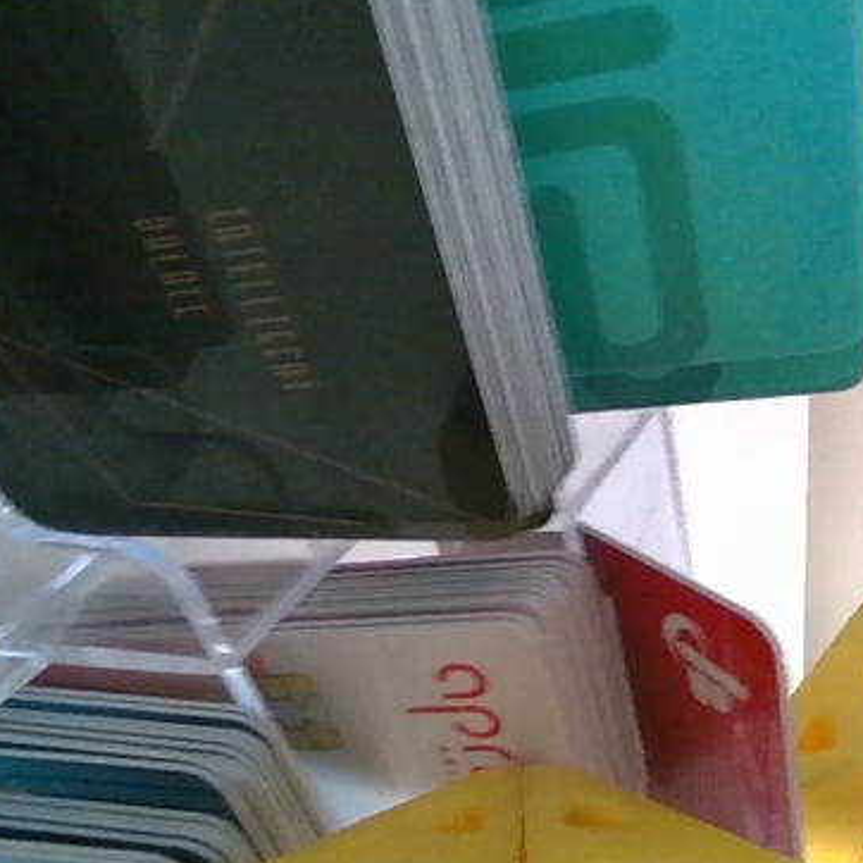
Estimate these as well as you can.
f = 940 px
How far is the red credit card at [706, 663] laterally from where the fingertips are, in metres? Right by 0.016 m
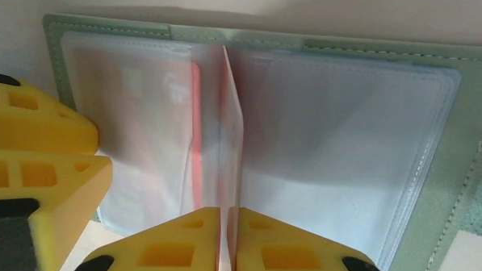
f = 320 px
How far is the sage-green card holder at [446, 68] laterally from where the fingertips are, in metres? Right by 0.065 m
